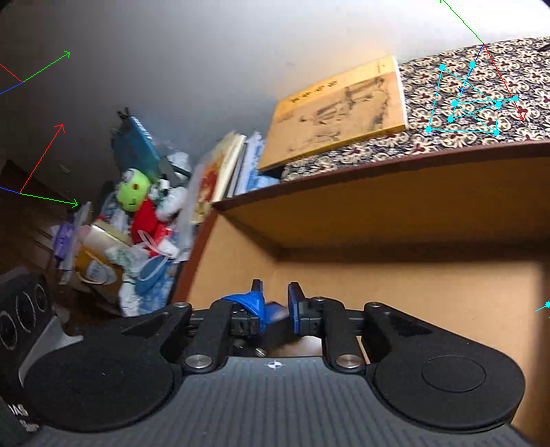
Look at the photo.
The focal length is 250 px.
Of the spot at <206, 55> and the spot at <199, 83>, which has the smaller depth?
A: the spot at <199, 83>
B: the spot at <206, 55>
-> B
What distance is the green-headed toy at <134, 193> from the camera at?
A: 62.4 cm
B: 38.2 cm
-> A
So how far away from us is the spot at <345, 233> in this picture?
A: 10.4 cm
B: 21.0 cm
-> B
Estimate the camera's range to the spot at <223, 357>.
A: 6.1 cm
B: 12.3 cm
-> A
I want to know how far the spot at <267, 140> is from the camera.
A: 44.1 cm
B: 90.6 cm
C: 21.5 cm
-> A
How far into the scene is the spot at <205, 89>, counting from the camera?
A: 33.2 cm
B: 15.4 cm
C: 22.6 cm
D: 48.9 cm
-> D
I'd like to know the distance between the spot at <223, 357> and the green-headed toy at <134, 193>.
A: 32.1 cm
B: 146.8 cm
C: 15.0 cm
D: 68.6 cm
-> D
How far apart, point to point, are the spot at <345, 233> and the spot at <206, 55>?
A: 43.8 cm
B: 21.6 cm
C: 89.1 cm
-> A
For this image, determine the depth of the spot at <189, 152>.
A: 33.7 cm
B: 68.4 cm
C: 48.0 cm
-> B
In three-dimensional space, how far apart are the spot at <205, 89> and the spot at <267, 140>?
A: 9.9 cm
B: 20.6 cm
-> B
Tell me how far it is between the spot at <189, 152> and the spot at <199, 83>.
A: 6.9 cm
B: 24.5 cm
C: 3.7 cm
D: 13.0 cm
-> B
